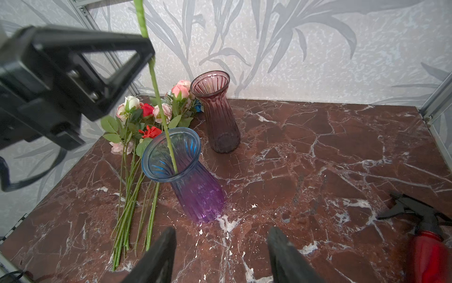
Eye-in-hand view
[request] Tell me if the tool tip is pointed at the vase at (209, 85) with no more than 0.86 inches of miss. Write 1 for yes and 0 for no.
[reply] 0
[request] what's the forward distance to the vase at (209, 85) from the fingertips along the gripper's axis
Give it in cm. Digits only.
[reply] 37.2
